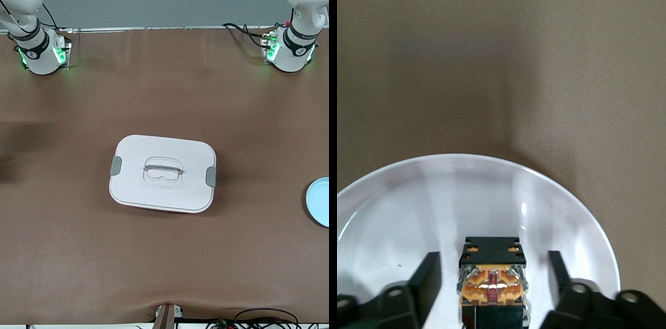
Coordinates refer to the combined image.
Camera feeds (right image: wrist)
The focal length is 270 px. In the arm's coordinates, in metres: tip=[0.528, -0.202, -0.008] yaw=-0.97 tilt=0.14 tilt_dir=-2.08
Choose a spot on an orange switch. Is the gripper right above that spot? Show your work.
Orange switch: at (492, 275)
Where the gripper would land: (494, 262)
Gap right in the picture ~ -0.001 m
Gap up in the picture ~ 0.011 m (as if seen from straight overhead; perspective puts the point's pixel below the landing spot)
Picture right, in the arm's axes = (cos(yaw), sin(yaw)) = (cos(-0.97), sin(-0.97)) = (0.565, -0.825)
Picture up, in the arm's axes = (-sin(yaw), cos(yaw)) = (0.825, 0.565)
Move = gap right * picture right + gap up * picture up = -0.001 * (0.565, -0.825) + 0.011 * (0.825, 0.565) = (0.009, 0.007) m
Goal = tip + move = (0.528, -0.202) + (0.009, 0.007) = (0.537, -0.195) m
Length of the move = sqrt(0.009**2 + 0.007**2) = 0.011 m
Lined up (within 0.02 m)? 0.011 < 0.02, so yes
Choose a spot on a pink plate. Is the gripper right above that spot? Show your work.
Pink plate: at (372, 206)
Where the gripper would land: (494, 262)
Gap right in the picture ~ -0.065 m
Gap up in the picture ~ 0.042 m
Picture right, in the arm's axes = (cos(yaw), sin(yaw)) = (cos(-0.97), sin(-0.97)) = (0.565, -0.825)
Picture up, in the arm's axes = (-sin(yaw), cos(yaw)) = (0.825, 0.565)
Move = gap right * picture right + gap up * picture up = -0.065 * (0.565, -0.825) + 0.042 * (0.825, 0.565) = (-0.002, 0.077) m
Goal = tip + move = (0.528, -0.202) + (-0.002, 0.077) = (0.526, -0.125) m
Length of the move = sqrt((-0.002)**2 + 0.077**2) = 0.077 m
Lined up (within 0.02 m)? 0.077 >= 0.02, so no
